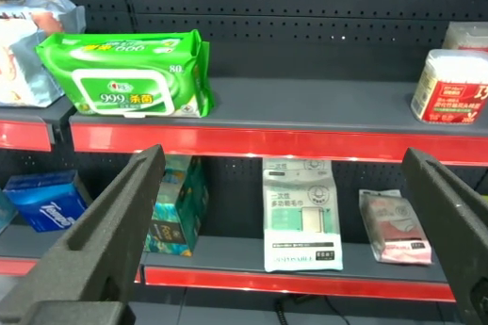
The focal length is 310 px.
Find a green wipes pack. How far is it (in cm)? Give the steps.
Pixel: (132, 75)
Opposite edges: (54, 76), (206, 73)
Size in the image = sqrt((206 - 54)**2 + (76 - 73)**2) = 152 px
Real size ~ 18.5 cm
Distance from the camera = focal length * real size / size in the image = 310 * 18.5 / 152 = 37.7 cm
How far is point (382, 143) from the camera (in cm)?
40.9
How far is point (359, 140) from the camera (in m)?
0.41
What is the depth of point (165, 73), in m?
0.37
